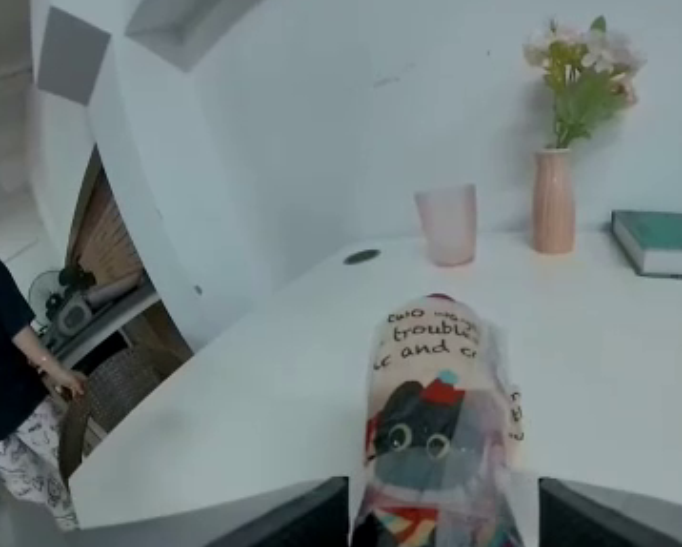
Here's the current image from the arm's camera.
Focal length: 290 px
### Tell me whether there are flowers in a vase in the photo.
Yes, in a pink vase.

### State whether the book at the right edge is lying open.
No, the book is closed.

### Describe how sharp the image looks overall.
Slightly soft and blurry.

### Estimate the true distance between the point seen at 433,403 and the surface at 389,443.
roughly 2.6 centimetres

